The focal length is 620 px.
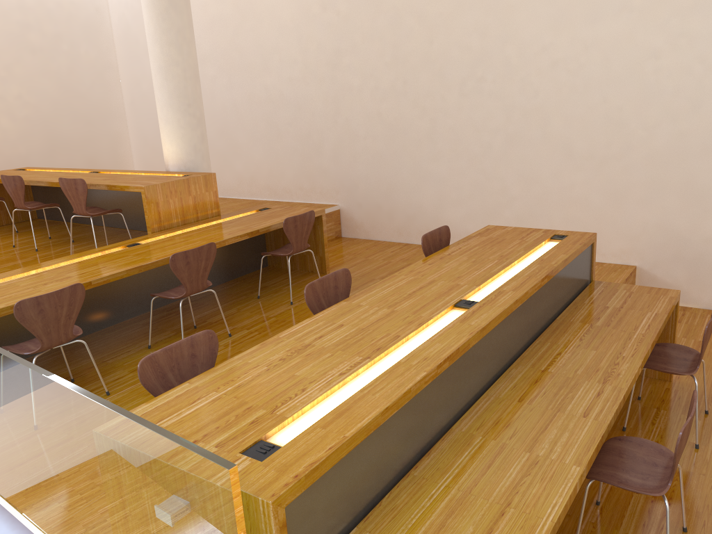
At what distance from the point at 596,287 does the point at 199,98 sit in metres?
3.91

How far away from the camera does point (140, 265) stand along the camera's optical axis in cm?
399

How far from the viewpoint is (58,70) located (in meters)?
7.89

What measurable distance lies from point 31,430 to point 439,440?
1.51m

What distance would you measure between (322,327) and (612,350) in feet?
4.77

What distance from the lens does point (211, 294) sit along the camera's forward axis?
530 centimetres

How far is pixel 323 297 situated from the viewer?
3164 mm

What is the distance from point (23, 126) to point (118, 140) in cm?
132

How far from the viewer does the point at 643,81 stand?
4933mm

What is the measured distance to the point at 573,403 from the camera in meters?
2.57

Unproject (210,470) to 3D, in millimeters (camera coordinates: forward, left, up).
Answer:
(1494, 353, -493)

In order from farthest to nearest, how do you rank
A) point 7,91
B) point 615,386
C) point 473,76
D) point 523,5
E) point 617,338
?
point 7,91
point 473,76
point 523,5
point 617,338
point 615,386

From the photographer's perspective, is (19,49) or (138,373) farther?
(19,49)

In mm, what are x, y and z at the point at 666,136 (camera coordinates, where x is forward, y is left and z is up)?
(4944, -2489, 1045)

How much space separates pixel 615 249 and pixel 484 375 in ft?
10.6

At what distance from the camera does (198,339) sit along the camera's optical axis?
2.50m

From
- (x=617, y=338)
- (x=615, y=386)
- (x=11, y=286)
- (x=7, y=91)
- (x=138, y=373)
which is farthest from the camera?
(x=7, y=91)

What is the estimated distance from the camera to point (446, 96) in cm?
593

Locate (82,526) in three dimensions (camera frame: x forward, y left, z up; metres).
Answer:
(2.15, 0.95, -0.91)

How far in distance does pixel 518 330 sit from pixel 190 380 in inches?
62.8

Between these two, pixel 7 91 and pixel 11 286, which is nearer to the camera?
pixel 11 286

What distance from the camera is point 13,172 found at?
6648 millimetres

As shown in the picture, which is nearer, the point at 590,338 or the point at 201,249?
the point at 590,338
